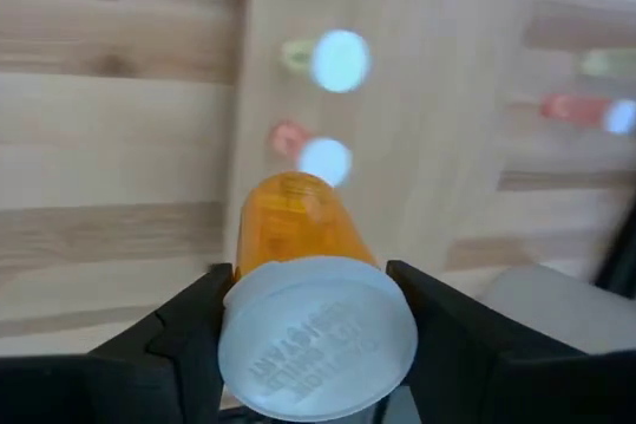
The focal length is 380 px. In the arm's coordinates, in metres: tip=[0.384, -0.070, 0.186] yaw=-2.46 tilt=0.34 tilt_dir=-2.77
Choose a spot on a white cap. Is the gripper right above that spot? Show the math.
White cap: at (319, 345)
Going straight down, the gripper lands at: (306, 281)
Error right in the image ≈ -0.009 m (measured in the arm's xy plane; from this camera angle, the point appears right of the landing spot)
Error up in the image ≈ 0.005 m (measured in the arm's xy plane; from this camera angle, the point appears below the landing spot)
Image right, in the arm's axes = (cos(yaw), sin(yaw)) = (cos(-2.46), sin(-2.46)) = (-0.777, -0.630)
Image up, in the arm's axes = (-sin(yaw), cos(yaw)) = (0.630, -0.777)
Move = error right * image right + error up * image up = -0.009 * (-0.777, -0.630) + 0.005 * (0.630, -0.777) = (0.010, 0.002) m
New position = tip + move = (0.384, -0.070) + (0.010, 0.002) = (0.394, -0.068) m
Length of the move = sqrt(0.010^2 + 0.002^2) = 0.010 m
Lined up (within 0.02 m)? 0.010 < 0.02, so yes
